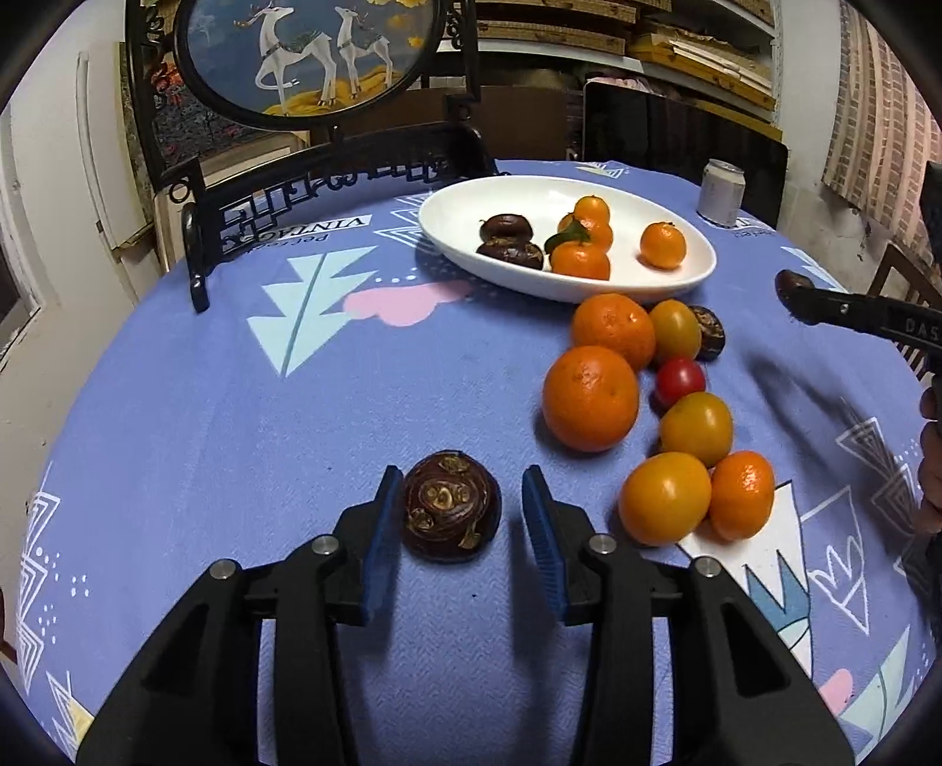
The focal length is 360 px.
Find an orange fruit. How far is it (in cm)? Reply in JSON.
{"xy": [590, 386], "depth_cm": 13.5}
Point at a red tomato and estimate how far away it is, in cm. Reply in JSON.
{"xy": [678, 376], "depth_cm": 15.8}
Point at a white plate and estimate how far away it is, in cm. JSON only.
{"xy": [453, 214], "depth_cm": 30.9}
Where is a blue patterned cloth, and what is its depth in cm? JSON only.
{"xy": [341, 352], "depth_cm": 20.7}
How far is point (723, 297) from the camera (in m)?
0.252
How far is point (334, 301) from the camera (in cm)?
24.6
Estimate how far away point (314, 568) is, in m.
0.065
